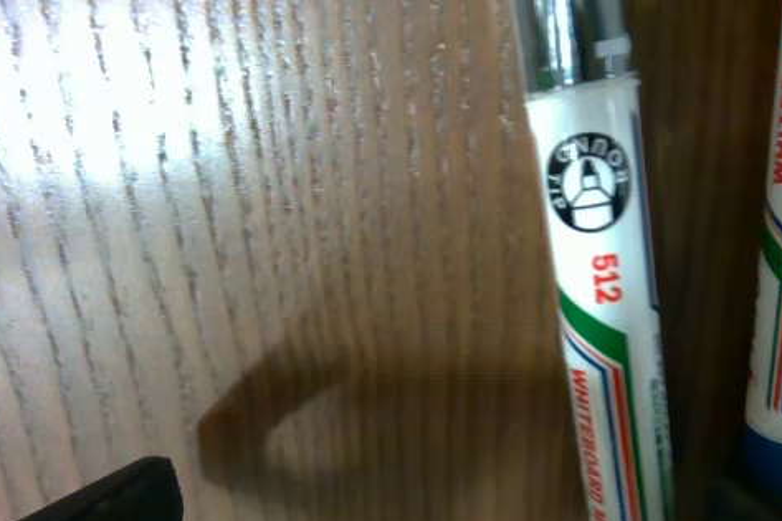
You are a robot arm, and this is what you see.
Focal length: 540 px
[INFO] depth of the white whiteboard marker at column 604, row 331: 3.1 inches
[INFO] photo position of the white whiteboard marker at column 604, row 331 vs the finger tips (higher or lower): higher
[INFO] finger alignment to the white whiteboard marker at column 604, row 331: 1.0 inches to the right, then 1.3 inches up
